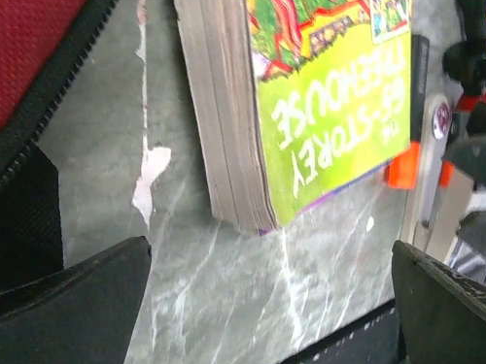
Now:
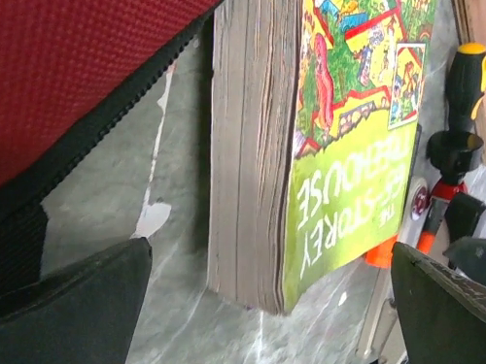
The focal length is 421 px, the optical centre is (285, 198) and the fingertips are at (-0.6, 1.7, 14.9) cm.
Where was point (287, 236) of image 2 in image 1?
[268, 156]
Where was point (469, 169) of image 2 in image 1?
out of view
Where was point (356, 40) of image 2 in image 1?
out of view
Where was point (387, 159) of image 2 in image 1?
[379, 74]
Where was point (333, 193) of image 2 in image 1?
[319, 113]
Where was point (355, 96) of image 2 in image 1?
[324, 13]
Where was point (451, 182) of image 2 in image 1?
[473, 93]
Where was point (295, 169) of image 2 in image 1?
[264, 91]
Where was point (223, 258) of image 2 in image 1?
[220, 187]
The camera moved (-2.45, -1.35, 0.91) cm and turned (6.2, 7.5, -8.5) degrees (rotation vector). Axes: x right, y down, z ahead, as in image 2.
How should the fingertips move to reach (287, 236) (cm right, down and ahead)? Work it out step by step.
In image 1: (268, 156)
Lens distortion: small
Corrected for the turn = (268, 156) rotated by (-6.2, -7.5, 8.5) degrees = (216, 195)
Parallax in x = 216 - 287 = -71 px
Pixels from centre = 216 - 285 = -69 px
Depth = (focal length * move right - pixels from centre * move ahead) / parallax = (421 * (-2.45) - (-69) * 0.91) / (-71) = (-1031.45 - (-62.79)) / (-71) = -968.66 / (-71) = 13.6 cm
Right of the camera = (x - centre x) * depth / focal length = (287 - 285) * 13.6 / 421 = 0.1 cm
Down from the camera = (y - centre y) * depth / focal length = (236 - 198) * 13.6 / 421 = 1.2 cm
From the fingertips = (right, down, depth) - fingertips = (0.1, 1.2, 13.6) - (-0.6, 1.7, 14.9) = (0.7, -0.5, -1.3) cm
Is that point where the fingertips would close? maybe
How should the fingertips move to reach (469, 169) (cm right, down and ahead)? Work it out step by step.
In image 1: out of view, so can't triangulate
Depth by eye ~ 34.0 cm
Right of the camera ~ 15.0 cm
Down from the camera ~ -2.4 cm
From the fingertips = (right, down, depth) - fingertips = (15.0, -2.4, 34.0) - (-0.6, 1.7, 14.9) = (15.6, -4.1, 19.1) cm
Is that point where the fingertips would close? no
